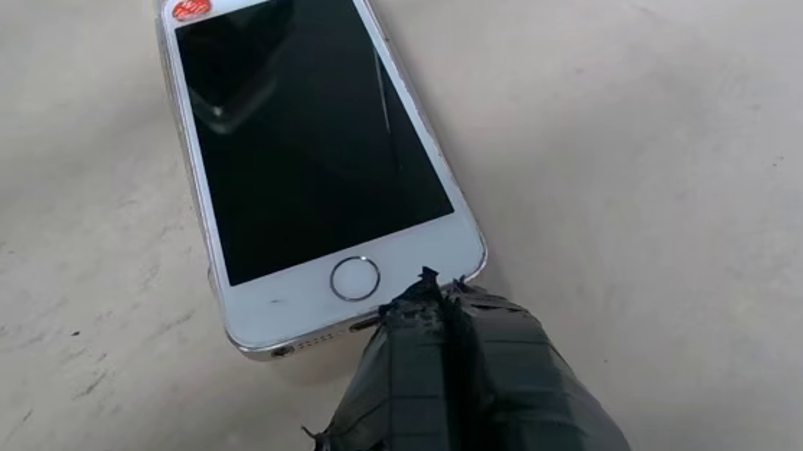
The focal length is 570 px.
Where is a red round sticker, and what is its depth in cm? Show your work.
Position in the image: (195, 6)
Edge pixels: (173, 14), (210, 1)
Apparent size = sqrt((210 - 173)^2 + (14 - 1)^2) = 39 px
True size: about 1.1 cm
Distance = focal length * true size / apparent size = 570 * 1.1 / 39 = 16.1 cm
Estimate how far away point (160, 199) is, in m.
0.144
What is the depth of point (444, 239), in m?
0.123
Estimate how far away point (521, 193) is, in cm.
13.5
